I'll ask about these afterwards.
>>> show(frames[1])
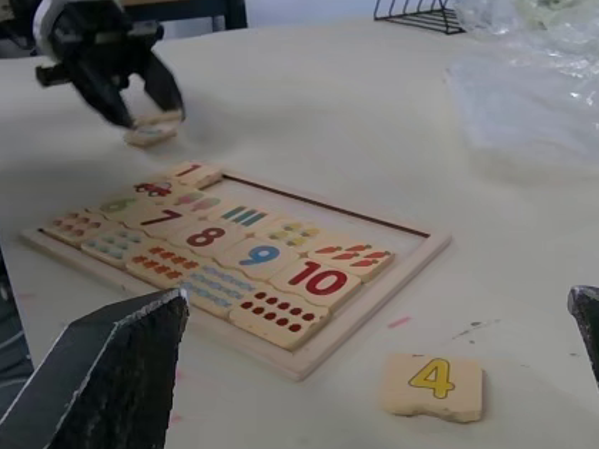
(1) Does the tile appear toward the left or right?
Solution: Right.
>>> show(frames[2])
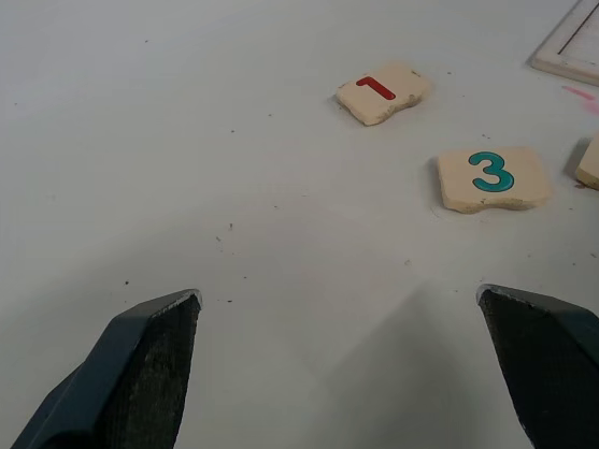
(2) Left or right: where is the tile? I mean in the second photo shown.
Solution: Right.
